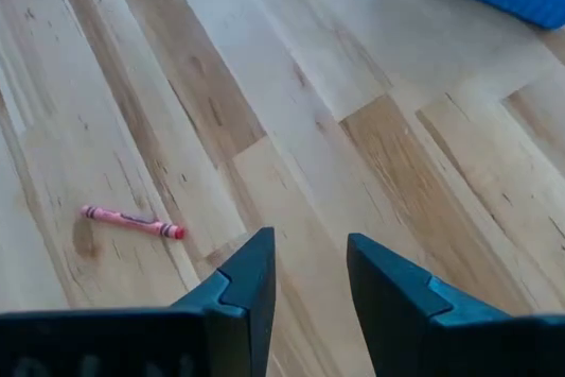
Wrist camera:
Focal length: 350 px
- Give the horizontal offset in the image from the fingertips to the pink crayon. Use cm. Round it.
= 10 left
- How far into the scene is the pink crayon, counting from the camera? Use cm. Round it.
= 23
